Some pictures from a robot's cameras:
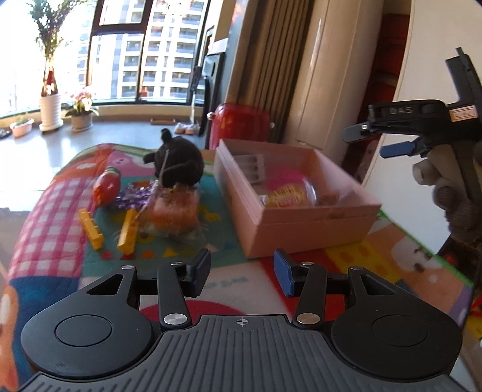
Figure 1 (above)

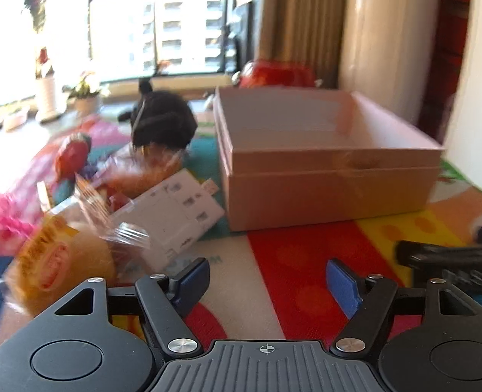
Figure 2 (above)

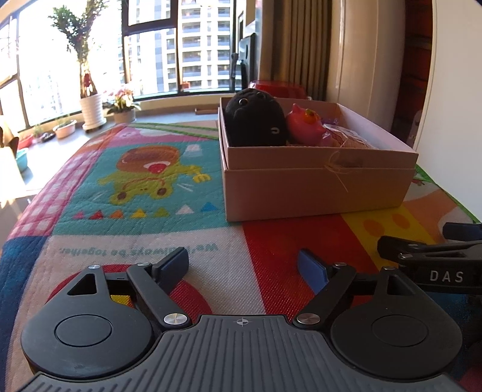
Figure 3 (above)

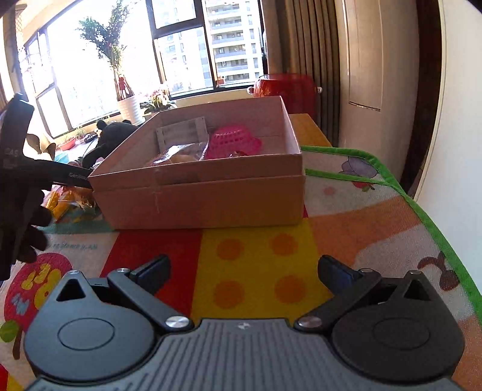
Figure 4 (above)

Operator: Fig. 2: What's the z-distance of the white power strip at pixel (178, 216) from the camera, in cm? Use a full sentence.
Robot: Seen from the camera, the white power strip at pixel (178, 216) lies at a depth of 18.6 centimetres.
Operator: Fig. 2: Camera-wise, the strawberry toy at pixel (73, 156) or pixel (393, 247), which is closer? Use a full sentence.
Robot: Between the strawberry toy at pixel (73, 156) and pixel (393, 247), the one that comes first in depth is pixel (393, 247).
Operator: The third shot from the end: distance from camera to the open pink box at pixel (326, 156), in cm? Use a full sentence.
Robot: The distance between the lens and the open pink box at pixel (326, 156) is 18.1 centimetres.
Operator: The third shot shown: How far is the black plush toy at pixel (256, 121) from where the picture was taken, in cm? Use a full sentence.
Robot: Seen from the camera, the black plush toy at pixel (256, 121) lies at a depth of 22.5 centimetres.
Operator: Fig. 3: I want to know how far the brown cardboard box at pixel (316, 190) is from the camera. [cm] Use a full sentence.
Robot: The brown cardboard box at pixel (316, 190) is at a depth of 17.8 centimetres.
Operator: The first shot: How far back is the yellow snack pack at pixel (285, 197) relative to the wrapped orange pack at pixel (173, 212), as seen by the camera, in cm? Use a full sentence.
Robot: The distance from the camera to the yellow snack pack at pixel (285, 197) minus the distance to the wrapped orange pack at pixel (173, 212) comes out to 5.3 centimetres.
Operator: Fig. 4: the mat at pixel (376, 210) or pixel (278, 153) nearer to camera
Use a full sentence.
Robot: For the mat at pixel (376, 210) versus pixel (278, 153), closer to the camera is the mat at pixel (376, 210).
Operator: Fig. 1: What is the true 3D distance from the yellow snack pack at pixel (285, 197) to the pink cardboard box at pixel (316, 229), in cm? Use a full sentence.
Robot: As the crow flies, the yellow snack pack at pixel (285, 197) to the pink cardboard box at pixel (316, 229) is 6.3 centimetres.
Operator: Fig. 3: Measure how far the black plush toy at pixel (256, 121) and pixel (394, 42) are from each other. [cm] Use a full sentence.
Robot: The vector from the black plush toy at pixel (256, 121) to pixel (394, 42) has a length of 88.2 centimetres.
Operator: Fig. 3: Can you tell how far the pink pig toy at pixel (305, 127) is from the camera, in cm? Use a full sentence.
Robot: Looking through the camera, the pink pig toy at pixel (305, 127) is about 22.5 centimetres away.
